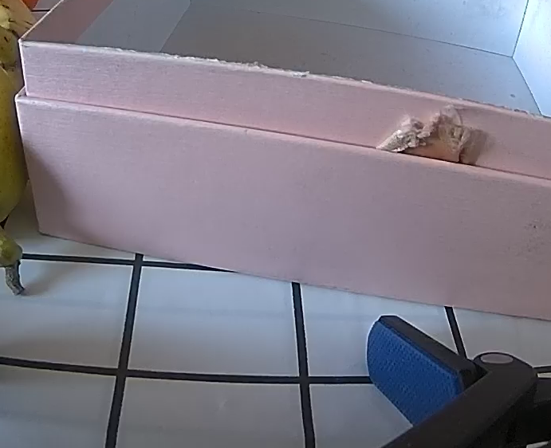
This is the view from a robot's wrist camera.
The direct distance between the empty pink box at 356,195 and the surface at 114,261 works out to 7.5 centimeters.
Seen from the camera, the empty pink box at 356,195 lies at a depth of 15.2 centimeters.
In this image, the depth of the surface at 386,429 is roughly 14.5 centimeters.
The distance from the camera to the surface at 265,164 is 14.9 centimeters.
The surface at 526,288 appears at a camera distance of 16.7 centimeters.
